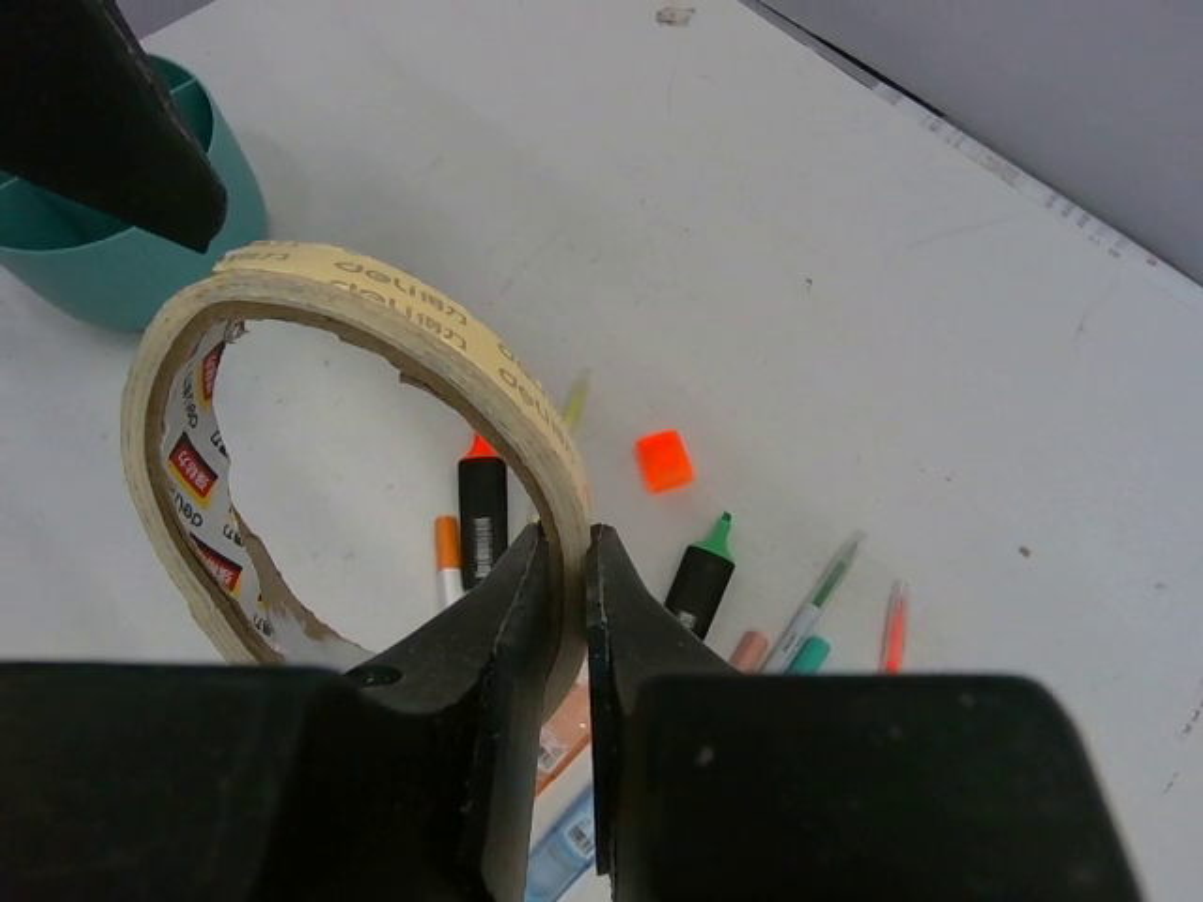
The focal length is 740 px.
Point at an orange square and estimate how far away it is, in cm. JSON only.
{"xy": [658, 461], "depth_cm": 41.8}
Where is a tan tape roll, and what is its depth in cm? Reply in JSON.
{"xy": [359, 303], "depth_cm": 10.9}
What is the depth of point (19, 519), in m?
0.415
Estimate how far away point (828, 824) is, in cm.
3.0
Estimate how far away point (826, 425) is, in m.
0.438
